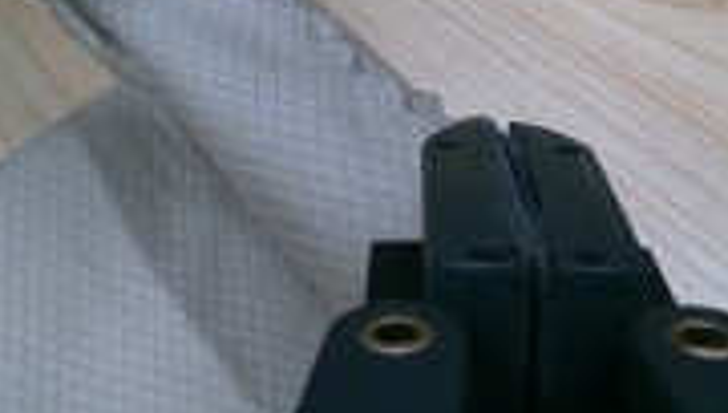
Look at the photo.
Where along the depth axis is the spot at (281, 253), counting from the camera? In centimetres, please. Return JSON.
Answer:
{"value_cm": 17.8}
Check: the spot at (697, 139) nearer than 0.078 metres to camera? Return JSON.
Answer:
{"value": false}
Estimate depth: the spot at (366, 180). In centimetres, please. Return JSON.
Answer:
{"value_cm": 13.6}
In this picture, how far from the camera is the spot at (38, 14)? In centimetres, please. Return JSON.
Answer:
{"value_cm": 22.1}
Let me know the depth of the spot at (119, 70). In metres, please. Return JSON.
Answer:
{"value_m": 0.158}
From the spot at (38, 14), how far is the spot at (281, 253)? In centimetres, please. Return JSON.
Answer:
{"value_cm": 9.5}
